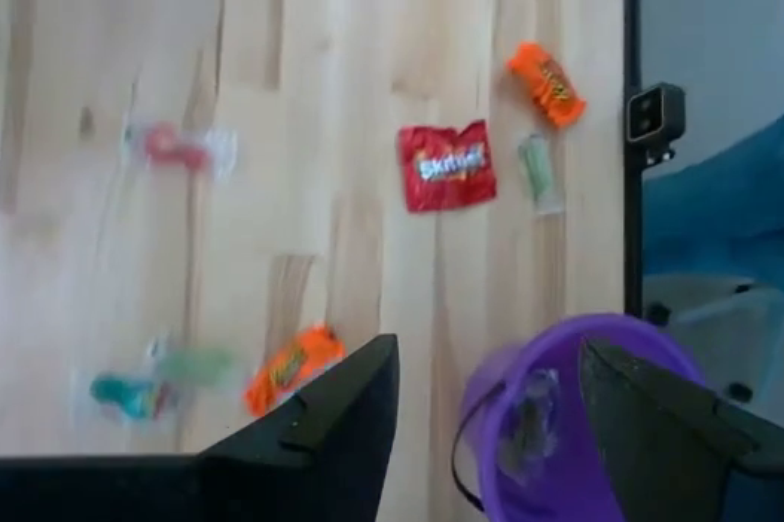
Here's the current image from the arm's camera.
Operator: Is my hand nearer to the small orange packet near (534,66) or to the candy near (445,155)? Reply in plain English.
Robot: Of the small orange packet near (534,66) and the candy near (445,155), the one with less distance to the fingertips is the candy.
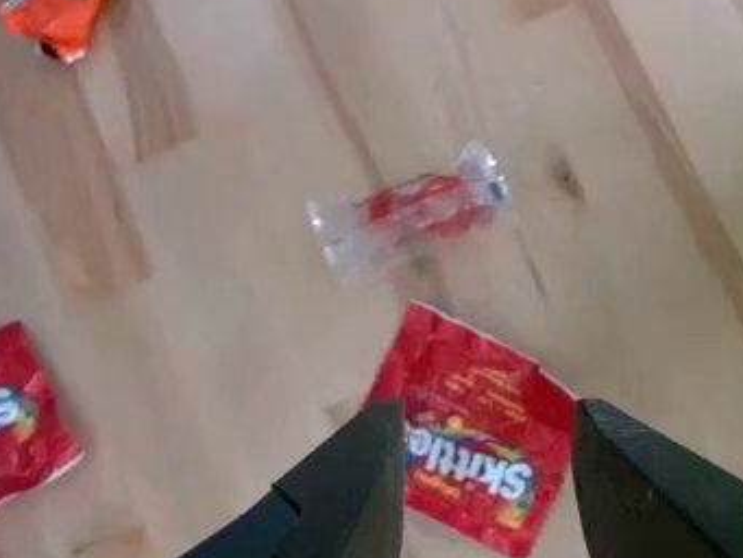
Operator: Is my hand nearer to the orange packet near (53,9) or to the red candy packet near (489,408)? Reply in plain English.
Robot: Of the orange packet near (53,9) and the red candy packet near (489,408), the one with less distance to the fingertips is the red candy packet.
